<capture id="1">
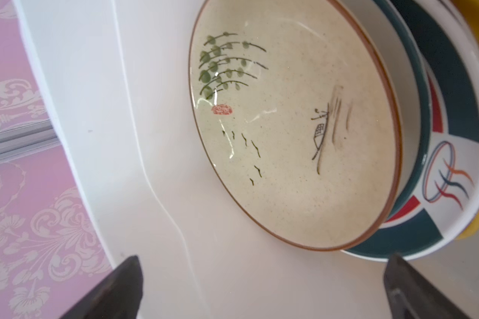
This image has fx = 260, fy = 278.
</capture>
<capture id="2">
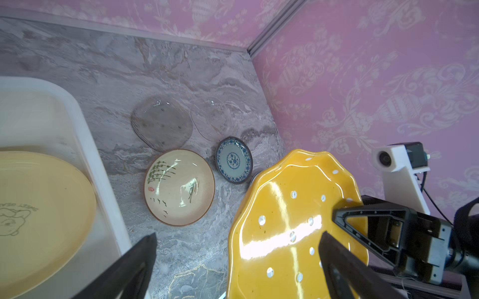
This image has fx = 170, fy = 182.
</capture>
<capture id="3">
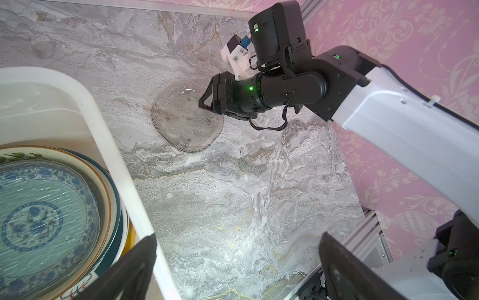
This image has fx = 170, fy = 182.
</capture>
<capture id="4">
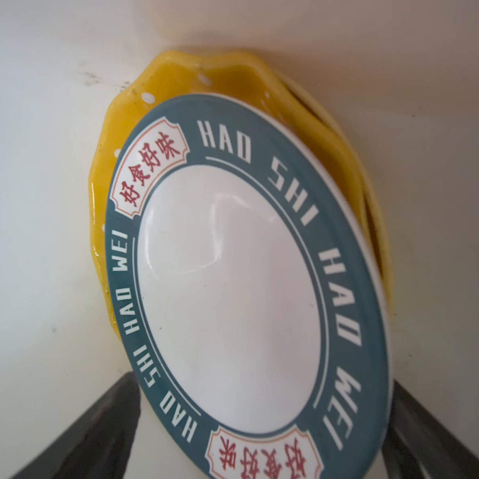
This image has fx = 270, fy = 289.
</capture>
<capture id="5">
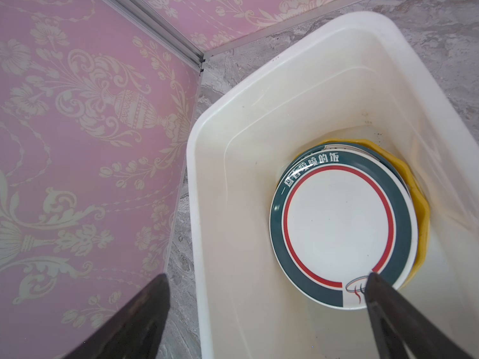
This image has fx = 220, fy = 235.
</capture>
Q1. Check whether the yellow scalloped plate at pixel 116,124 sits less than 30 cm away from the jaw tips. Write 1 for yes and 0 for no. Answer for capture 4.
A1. 1

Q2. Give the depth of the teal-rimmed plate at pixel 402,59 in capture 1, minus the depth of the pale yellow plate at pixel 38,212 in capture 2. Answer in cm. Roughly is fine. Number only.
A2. -17

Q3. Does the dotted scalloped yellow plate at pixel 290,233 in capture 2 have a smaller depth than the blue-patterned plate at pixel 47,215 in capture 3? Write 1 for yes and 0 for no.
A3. 1

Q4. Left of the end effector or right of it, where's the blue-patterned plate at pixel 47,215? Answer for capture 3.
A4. left

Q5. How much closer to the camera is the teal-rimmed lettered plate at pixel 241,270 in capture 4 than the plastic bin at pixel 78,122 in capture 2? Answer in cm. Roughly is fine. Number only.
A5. 10

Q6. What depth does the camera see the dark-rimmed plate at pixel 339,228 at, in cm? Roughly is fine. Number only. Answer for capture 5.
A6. 28

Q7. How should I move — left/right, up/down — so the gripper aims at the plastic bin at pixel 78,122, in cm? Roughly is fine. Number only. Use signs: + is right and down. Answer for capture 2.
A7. -20, -2

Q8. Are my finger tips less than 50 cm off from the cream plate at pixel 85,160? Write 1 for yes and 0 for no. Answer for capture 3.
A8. 1

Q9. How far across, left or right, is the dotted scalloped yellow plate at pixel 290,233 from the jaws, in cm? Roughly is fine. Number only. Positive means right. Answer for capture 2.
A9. 6

